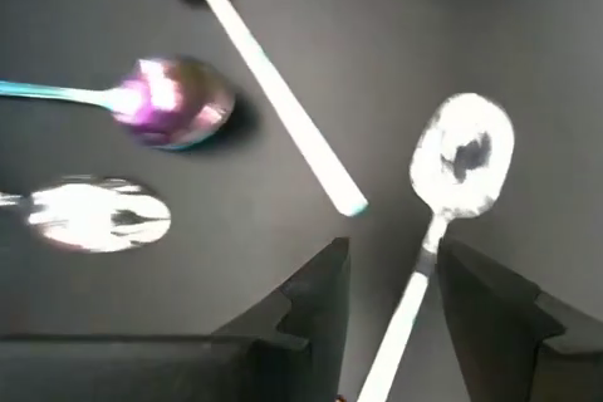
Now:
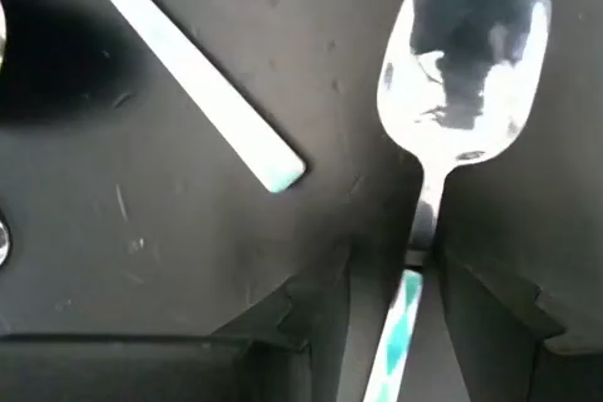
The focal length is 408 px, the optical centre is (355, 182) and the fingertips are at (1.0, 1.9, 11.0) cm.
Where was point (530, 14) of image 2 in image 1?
[500, 141]
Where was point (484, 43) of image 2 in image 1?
[474, 147]
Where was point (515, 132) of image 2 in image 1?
[491, 203]
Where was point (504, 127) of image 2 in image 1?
[482, 196]
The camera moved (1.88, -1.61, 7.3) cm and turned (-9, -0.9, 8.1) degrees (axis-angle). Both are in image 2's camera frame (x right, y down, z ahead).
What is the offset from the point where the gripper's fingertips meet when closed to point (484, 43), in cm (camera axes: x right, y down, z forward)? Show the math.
Match in image 1: (474, 147)
Lens distortion: small, but there's too little parallax to triangulate reliably
Depth by eye ≈ 9.5 cm
Right of the camera = (x - centre x) * depth / focal length = (484 - 355) * 9.5 / 408 = 3.0 cm
Down from the camera = (y - centre y) * depth / focal length = (43 - 182) * 9.5 / 408 = -3.2 cm
From the fingertips = (right, down, depth) - fingertips = (3.0, -3.2, 9.5) - (1.0, 1.9, 11.0) = (2.0, -5.1, -1.5) cm
If I closed now, would that point be between the fingertips? no
